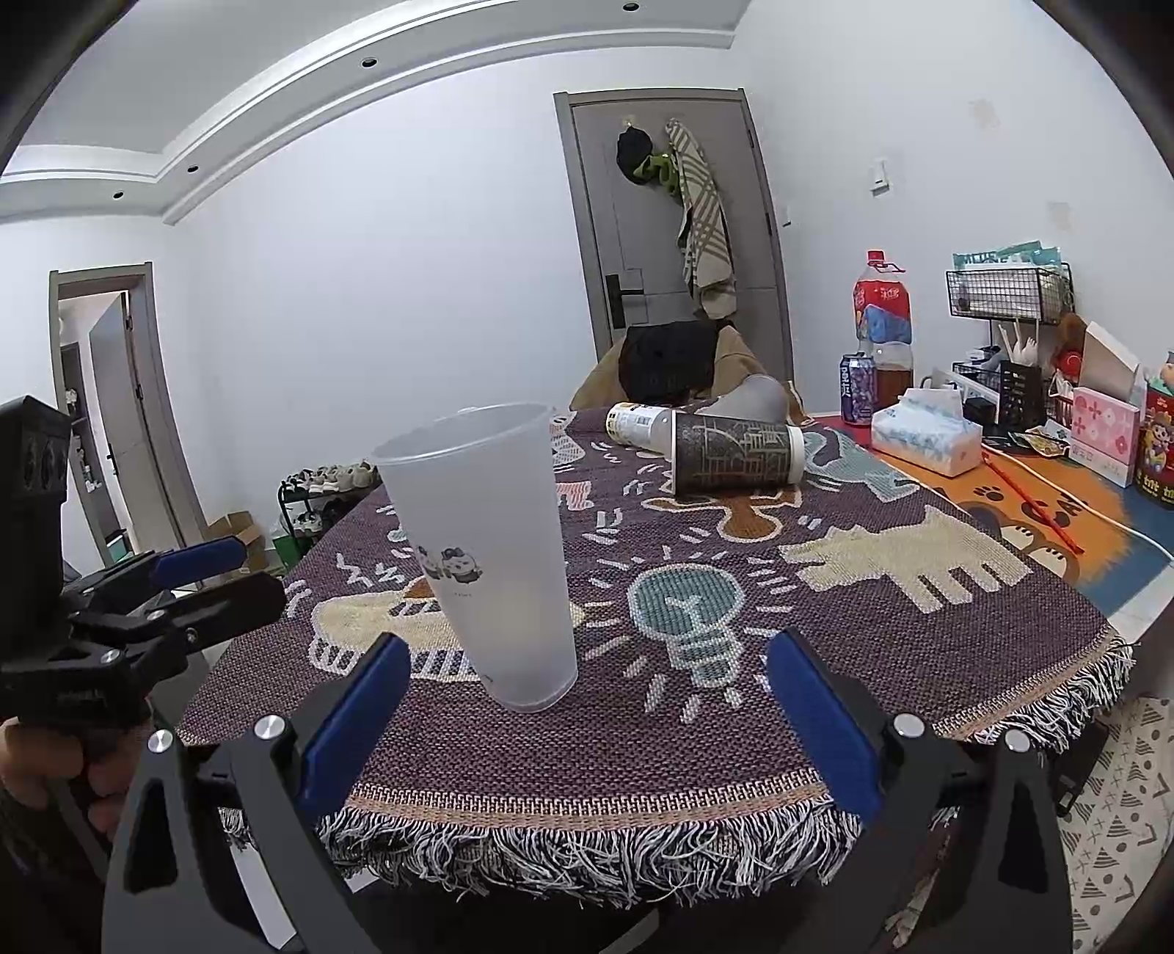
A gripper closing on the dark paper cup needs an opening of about 6.9cm.
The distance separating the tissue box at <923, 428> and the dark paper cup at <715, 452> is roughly 29.0cm.
